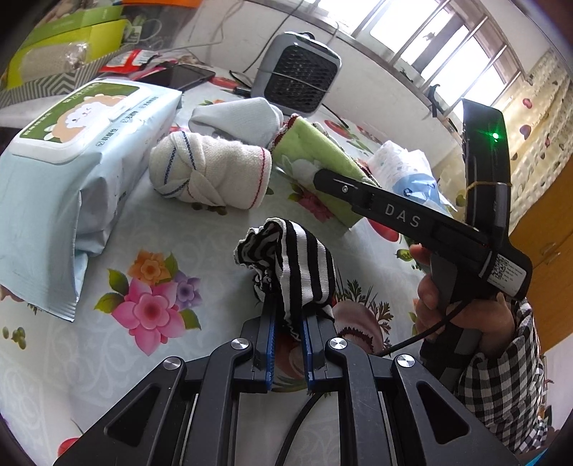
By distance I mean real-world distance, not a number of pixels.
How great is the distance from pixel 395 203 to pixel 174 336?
0.134m

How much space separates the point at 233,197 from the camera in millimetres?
134

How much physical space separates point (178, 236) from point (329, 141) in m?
0.141

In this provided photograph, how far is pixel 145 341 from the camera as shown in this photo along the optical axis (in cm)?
8.5

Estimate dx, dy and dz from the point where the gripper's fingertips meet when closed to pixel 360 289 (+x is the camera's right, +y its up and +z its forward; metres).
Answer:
(0.063, -0.003, 0.043)

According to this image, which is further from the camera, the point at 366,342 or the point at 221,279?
the point at 366,342

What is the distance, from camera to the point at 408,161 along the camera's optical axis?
27.2 cm

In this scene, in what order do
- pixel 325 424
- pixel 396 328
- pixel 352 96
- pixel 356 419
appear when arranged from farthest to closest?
1. pixel 352 96
2. pixel 396 328
3. pixel 325 424
4. pixel 356 419

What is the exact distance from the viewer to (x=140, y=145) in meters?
0.093

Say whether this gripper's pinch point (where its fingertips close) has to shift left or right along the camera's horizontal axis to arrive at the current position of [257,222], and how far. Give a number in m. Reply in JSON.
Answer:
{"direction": "left", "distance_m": 0.020}

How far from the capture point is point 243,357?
0.239 ft

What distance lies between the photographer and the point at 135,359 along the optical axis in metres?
0.077

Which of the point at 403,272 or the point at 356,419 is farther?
the point at 403,272

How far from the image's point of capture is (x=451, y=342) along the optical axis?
4.55 inches

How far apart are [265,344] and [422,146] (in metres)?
0.845

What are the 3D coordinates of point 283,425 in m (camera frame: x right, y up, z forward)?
(-0.001, -0.099, 0.090)

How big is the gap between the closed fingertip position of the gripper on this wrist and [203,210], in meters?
0.082

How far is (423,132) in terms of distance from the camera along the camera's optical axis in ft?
1.936

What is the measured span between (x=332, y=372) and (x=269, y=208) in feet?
0.441

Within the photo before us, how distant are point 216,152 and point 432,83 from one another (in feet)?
2.764

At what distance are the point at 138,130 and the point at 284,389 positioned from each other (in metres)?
0.161

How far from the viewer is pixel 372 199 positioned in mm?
120

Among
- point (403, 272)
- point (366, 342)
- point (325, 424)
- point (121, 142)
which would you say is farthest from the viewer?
point (403, 272)

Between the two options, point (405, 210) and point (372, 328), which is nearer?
point (405, 210)

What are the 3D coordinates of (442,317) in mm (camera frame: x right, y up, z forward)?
(112, -52, 122)

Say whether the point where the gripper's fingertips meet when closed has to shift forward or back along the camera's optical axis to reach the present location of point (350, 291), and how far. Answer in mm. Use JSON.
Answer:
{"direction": "forward", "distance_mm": 36}

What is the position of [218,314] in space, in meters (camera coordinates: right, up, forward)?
(-0.036, -0.038, 0.112)
